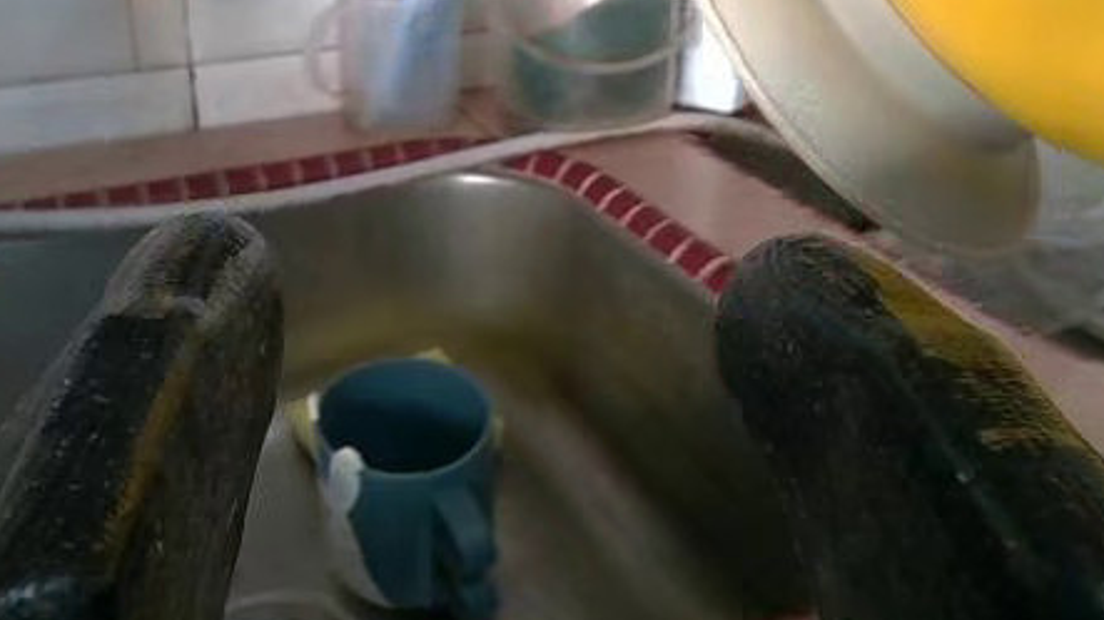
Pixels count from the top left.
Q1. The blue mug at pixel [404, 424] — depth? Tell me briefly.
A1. The range from the camera to the blue mug at pixel [404, 424] is 46.6 cm.

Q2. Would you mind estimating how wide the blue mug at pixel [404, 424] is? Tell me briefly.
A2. The blue mug at pixel [404, 424] measures 7.1 cm across.

